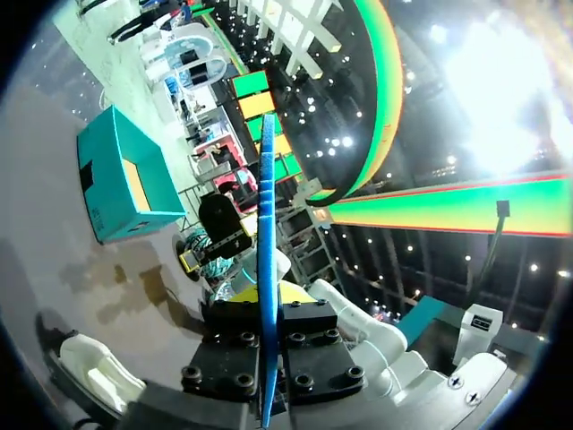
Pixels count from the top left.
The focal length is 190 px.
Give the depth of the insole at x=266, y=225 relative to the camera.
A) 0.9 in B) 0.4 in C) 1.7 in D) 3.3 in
D
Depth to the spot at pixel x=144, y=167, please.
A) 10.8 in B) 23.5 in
B
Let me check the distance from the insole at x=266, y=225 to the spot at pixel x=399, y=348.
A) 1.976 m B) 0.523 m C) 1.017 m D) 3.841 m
B
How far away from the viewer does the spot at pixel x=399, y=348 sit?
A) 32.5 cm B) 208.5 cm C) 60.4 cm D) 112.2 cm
A
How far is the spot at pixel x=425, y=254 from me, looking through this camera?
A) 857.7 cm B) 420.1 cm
B
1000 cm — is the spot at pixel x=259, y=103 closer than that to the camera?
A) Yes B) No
A
